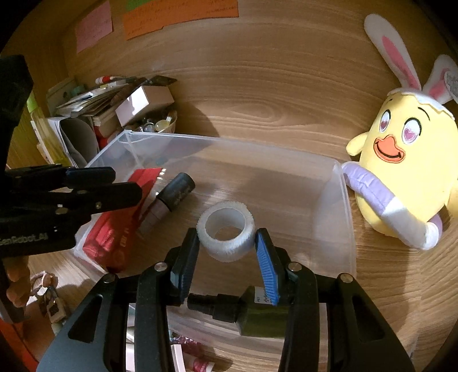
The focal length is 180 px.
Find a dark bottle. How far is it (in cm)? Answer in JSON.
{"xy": [256, 318], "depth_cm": 9.2}
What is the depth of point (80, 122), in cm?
19.7
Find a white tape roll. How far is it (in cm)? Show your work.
Position in the image: (225, 213)
Opposite edges: (211, 206), (244, 255)
Span in pixels = √((244 - 211)² + (255 - 206)²) = 59 px
True span ≈ 4.1 cm
Depth = focal length · true span / span in pixels = 180 · 4.1 / 59 = 12.5 cm
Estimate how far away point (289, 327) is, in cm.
4.5
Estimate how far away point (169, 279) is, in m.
0.072
